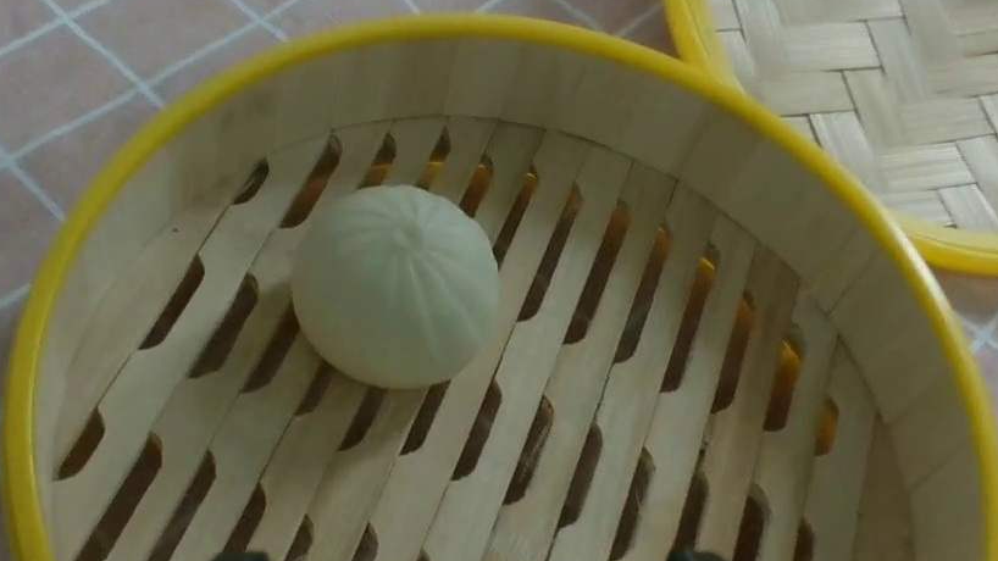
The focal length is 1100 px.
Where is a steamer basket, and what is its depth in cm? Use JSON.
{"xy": [494, 73], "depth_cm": 28.6}
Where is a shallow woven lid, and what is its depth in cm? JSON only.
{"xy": [955, 49], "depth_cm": 37.5}
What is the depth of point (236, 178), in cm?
27.2
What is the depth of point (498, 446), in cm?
26.1
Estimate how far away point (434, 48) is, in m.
0.28
